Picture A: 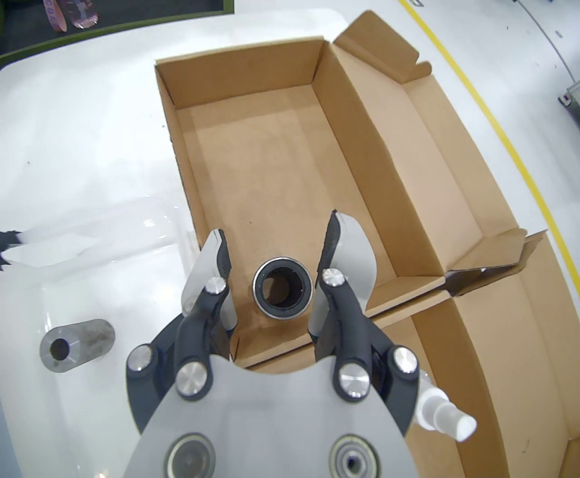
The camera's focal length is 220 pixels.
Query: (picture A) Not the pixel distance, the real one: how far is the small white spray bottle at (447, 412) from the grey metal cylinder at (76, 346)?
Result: The estimated distance from the grey metal cylinder at (76, 346) to the small white spray bottle at (447, 412) is 27.4 cm.
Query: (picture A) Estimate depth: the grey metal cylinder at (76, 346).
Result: The grey metal cylinder at (76, 346) is at a depth of 16.9 cm.
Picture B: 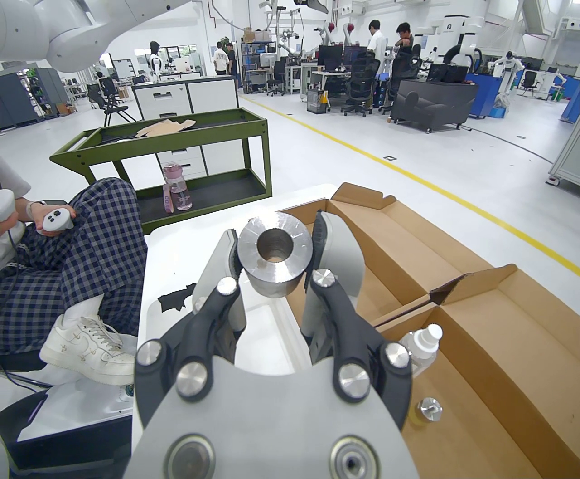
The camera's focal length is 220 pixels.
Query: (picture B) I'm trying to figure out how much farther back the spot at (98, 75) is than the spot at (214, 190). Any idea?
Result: The spot at (98, 75) sits deeper in the scene than the spot at (214, 190), by 368.9 cm.
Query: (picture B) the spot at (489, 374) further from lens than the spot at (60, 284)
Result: no
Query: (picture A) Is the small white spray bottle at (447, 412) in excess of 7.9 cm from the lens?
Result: yes
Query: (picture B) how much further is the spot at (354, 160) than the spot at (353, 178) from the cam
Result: From the camera, the spot at (354, 160) is more distant than the spot at (353, 178) by 38.1 cm.
